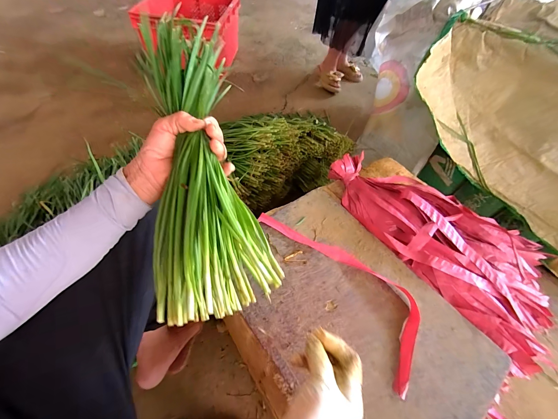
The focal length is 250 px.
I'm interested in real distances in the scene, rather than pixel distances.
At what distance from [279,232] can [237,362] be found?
376mm

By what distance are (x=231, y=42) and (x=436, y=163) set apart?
125.5 centimetres

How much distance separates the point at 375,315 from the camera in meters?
0.414

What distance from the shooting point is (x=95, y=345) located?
318 mm

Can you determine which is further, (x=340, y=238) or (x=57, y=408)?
(x=340, y=238)

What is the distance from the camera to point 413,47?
770 mm

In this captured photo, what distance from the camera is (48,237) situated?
0.283 m

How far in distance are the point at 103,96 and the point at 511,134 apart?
5.369 ft

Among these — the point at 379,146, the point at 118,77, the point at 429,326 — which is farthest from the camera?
the point at 118,77

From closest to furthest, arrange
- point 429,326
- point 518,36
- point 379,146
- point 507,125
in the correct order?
1. point 429,326
2. point 518,36
3. point 507,125
4. point 379,146

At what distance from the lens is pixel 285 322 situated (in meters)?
0.396

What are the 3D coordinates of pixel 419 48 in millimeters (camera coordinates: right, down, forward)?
(417, -476, 754)

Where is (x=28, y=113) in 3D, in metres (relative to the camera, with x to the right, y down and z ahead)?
(-1.065, -0.407, 1.079)

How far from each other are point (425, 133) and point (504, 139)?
0.643 ft

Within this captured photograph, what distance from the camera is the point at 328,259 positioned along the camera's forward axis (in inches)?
18.27

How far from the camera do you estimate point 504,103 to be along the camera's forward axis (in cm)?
69.1

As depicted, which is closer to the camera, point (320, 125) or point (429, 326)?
point (429, 326)

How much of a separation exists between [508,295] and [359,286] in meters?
0.267

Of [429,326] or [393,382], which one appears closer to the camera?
[393,382]

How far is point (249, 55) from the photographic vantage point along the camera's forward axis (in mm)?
1630

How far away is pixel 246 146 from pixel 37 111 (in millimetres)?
1040

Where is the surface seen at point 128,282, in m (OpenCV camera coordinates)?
(-0.206, 0.099, 0.348)

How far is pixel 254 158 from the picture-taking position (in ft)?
2.296
